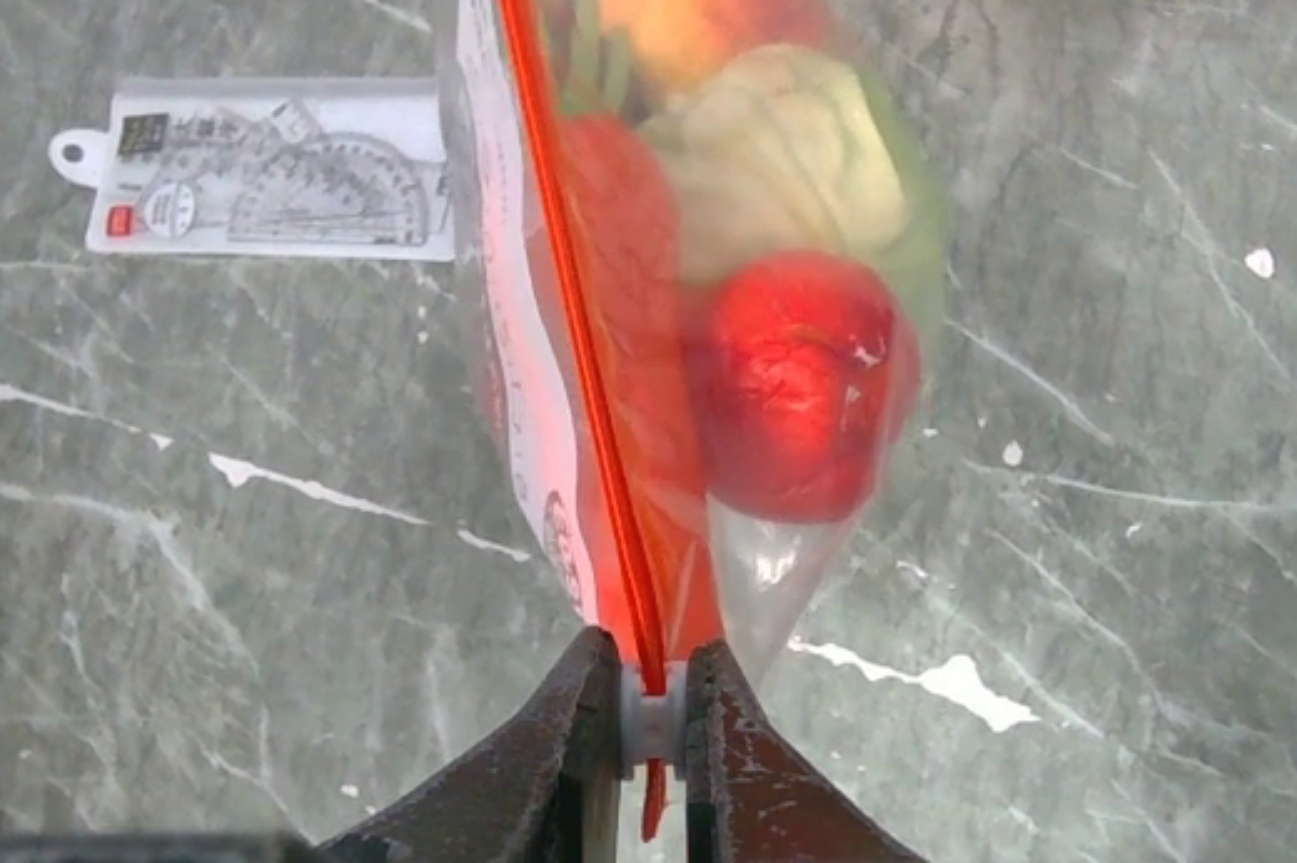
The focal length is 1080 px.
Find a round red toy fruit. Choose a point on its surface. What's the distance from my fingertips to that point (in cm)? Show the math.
Where the fingertips would meet: at (661, 657), depth ≈ 14.9 cm
Round red toy fruit: at (799, 347), depth ≈ 21.9 cm
Forward = object depth - fingertip depth = 21.9 - 14.9 = 7.0 cm
Right of the fingertips ≈ 2.5 cm
Down from the fingertips ≈ -5.5 cm
Total distance = √(forward² + right² + down²) = √(7.0² + 2.5² + (-5.5)²) = 9.2 cm
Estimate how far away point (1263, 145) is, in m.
0.37
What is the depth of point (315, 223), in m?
0.44
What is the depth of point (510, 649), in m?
0.39
